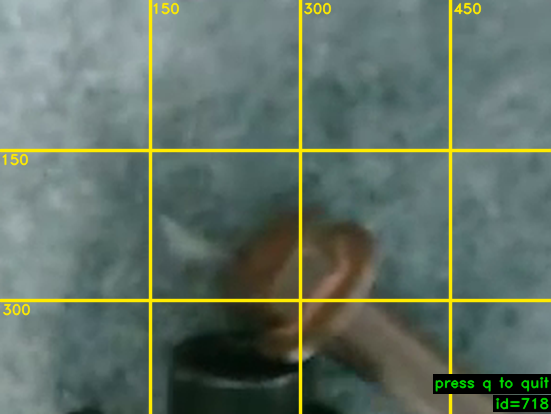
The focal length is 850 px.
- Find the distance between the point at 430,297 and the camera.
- 125 mm
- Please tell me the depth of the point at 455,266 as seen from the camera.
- 125 mm
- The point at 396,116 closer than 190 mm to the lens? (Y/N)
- Y
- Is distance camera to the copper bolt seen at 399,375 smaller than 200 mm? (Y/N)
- Y
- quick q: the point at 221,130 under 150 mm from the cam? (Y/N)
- Y
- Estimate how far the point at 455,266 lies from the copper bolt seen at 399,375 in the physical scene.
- 18 mm
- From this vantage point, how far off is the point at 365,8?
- 114 mm
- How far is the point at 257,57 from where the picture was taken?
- 112 mm
